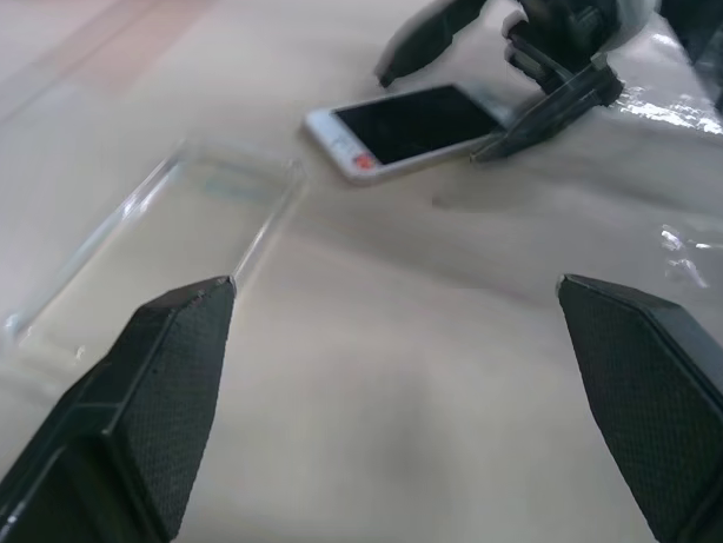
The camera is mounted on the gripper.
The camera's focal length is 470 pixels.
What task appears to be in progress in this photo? A robotic gripper appears to be handling a phone-like device, possibly to pick it up or put it in the clear case.
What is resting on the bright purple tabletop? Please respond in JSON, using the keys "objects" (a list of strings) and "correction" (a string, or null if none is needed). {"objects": ["white phone-like device with a dark screen", "clear plastic tray or case"], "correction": "The surface is not bright purple; it is a pale, whitish colour."}
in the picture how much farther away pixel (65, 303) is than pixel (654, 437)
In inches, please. 3.2
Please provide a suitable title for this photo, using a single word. Robotics
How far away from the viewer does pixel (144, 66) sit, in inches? 9.9
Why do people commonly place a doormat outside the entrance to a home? A doormat allows people to wipe dirt and moisture from their shoes before they enter.
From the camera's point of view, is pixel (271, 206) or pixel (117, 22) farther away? pixel (117, 22)
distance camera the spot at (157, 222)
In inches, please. 7.1
